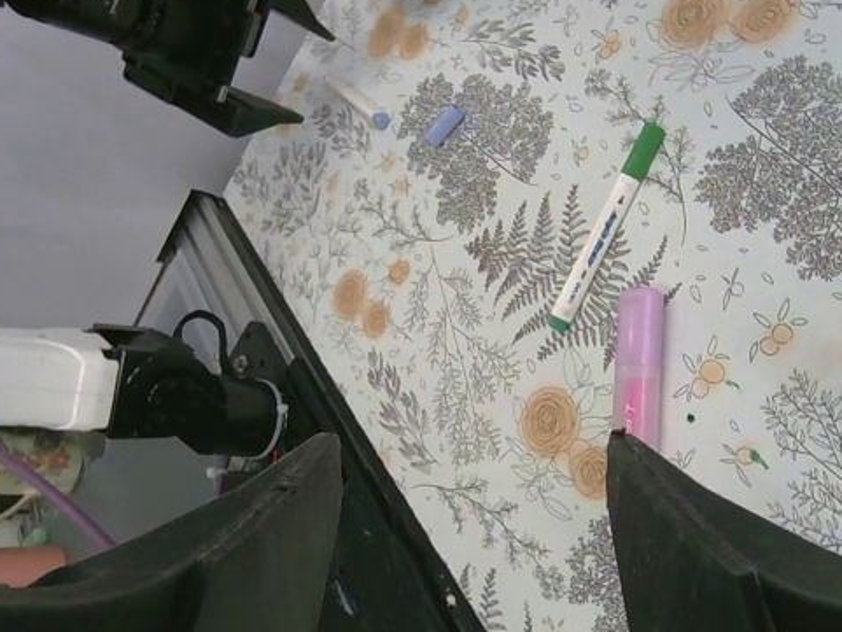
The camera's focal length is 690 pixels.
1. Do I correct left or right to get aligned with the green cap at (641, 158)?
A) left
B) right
B
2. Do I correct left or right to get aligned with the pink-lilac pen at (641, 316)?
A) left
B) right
B
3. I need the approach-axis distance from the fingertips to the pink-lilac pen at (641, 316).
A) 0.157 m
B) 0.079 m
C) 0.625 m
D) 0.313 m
A
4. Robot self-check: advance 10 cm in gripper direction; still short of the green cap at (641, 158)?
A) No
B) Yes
B
